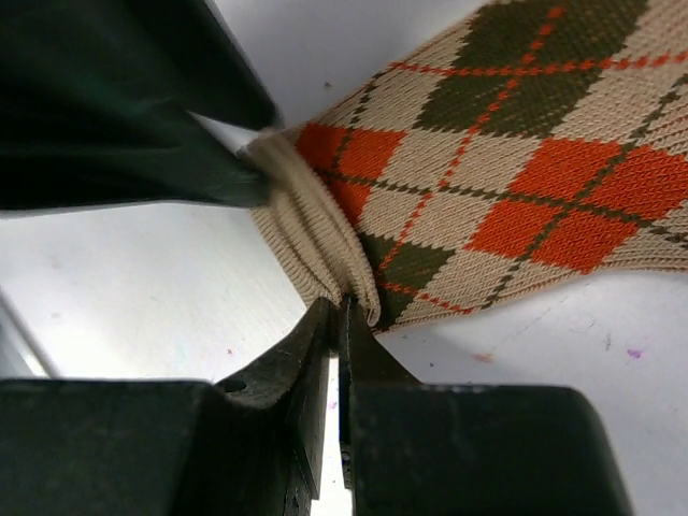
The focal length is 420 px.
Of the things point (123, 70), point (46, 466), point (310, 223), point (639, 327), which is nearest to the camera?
point (46, 466)

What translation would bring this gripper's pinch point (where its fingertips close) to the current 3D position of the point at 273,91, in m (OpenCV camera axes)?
(-0.023, -0.078, 0.003)

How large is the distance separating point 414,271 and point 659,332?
68 millimetres

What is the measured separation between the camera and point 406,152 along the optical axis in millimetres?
126

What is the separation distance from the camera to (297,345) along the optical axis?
0.324ft

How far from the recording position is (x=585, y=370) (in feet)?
0.40

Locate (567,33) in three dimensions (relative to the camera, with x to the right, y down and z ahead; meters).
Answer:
(0.051, -0.053, 0.099)

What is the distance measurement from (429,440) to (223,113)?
11.1 centimetres

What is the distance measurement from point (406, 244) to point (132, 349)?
18.5 cm

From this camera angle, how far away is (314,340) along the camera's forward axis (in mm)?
103

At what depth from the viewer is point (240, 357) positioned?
194 millimetres

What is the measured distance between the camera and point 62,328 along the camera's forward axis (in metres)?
0.27

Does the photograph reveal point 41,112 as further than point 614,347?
No

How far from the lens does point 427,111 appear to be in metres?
0.12

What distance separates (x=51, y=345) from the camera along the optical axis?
287mm

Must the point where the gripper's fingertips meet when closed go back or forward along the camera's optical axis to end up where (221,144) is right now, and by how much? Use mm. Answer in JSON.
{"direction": "back", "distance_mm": 36}

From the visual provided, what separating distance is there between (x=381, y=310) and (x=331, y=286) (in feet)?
0.06

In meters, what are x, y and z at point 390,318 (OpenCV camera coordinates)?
(0.013, 0.021, 0.144)

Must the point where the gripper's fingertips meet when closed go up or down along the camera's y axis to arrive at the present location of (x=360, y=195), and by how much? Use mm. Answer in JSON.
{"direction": "up", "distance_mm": 38}

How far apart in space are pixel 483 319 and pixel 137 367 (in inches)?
7.87

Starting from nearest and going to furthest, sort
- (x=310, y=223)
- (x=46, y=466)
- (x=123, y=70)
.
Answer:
(x=46, y=466) → (x=123, y=70) → (x=310, y=223)

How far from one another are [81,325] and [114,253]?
0.07 metres

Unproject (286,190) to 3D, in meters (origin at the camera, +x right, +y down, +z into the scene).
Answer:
(-0.023, -0.022, 0.144)

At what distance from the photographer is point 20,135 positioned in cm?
9.5

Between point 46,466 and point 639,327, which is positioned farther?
point 639,327

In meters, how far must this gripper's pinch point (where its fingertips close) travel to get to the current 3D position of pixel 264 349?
0.05
